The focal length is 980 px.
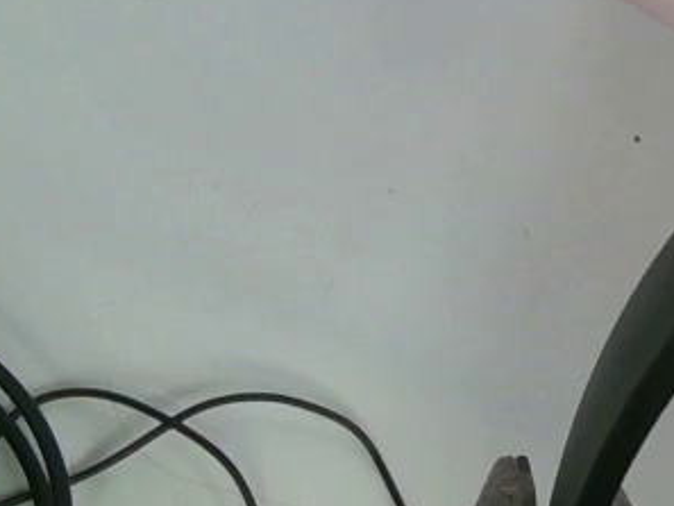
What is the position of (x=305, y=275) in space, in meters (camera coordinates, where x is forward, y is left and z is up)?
(0.478, 0.013, -0.011)

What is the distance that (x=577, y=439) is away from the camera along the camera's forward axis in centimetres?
9.9

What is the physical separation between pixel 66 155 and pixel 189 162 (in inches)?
2.02

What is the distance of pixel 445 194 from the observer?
1.717 ft

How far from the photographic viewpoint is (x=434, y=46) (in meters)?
0.569

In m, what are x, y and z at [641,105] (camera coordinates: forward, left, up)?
(0.597, -0.188, 0.093)

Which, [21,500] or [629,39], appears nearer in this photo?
[21,500]

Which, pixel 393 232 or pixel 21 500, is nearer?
pixel 21 500

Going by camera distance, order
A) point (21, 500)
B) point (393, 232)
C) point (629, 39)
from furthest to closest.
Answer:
point (629, 39) → point (393, 232) → point (21, 500)

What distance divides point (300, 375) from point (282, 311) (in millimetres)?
32

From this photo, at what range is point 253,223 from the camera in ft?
1.586

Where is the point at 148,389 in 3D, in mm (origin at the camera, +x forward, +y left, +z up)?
(433, 76, -58)

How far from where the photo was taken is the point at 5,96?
0.482 meters

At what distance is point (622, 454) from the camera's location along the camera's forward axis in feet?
0.302

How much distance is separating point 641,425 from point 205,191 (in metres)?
0.408

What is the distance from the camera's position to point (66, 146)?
47.8 centimetres

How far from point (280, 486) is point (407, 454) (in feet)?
0.197

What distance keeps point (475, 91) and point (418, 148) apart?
58mm

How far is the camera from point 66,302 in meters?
0.443

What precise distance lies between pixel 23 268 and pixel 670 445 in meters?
0.315

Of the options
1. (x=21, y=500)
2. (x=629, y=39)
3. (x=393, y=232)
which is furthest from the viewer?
(x=629, y=39)

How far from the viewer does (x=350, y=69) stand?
54.4 cm
